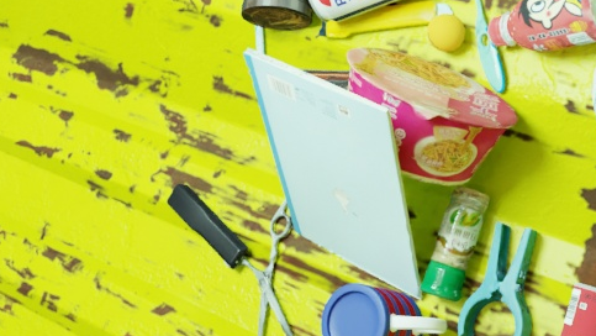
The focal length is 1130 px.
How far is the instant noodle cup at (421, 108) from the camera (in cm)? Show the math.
Opposite edges: (347, 54), (495, 145)
Physical size across the line of sight ~ 17.0 cm
Apparent size = sqrt((495 - 347)**2 + (145 - 54)**2) = 174 px
Depth = focal length * physical size / apparent size = 1130 * 17.0 / 174 = 110.4 cm
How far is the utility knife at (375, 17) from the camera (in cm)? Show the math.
Opposite edges: (324, 28), (436, 10)
Physical size across the line of sight ~ 12.5 cm
Apparent size = sqrt((436 - 324)**2 + (28 - 10)**2) = 113 px
Depth = focal length * physical size / apparent size = 1130 * 12.5 / 113 = 125.0 cm
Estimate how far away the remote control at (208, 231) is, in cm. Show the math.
Opposite edges: (172, 189), (243, 260)
Physical size across the line of sight ~ 11.5 cm
Apparent size = sqrt((243 - 172)**2 + (260 - 189)**2) = 100 px
Depth = focal length * physical size / apparent size = 1130 * 11.5 / 100 = 129.9 cm
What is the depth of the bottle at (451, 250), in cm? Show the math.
Opposite edges: (472, 189), (439, 296)
Physical size across the line of sight ~ 11.1 cm
Apparent size = sqrt((472 - 439)**2 + (296 - 189)**2) = 112 px
Depth = focal length * physical size / apparent size = 1130 * 11.1 / 112 = 112.0 cm
